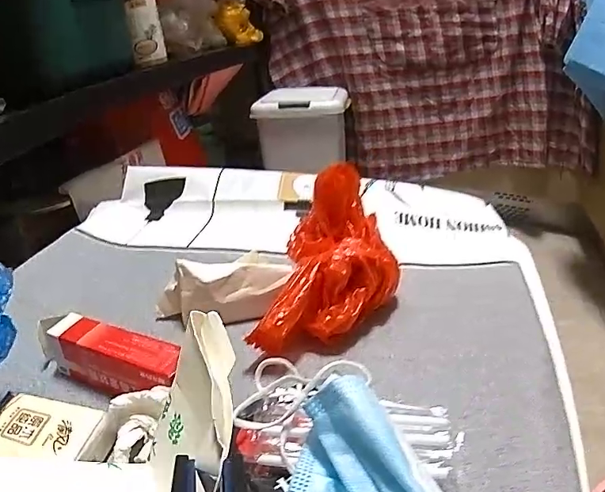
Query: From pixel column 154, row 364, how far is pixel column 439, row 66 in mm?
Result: About 1047 millimeters
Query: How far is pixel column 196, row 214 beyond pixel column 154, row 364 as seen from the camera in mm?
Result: About 258 millimeters
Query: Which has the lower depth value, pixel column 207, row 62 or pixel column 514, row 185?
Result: Pixel column 207, row 62
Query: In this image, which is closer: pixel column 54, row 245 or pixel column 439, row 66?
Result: Pixel column 54, row 245
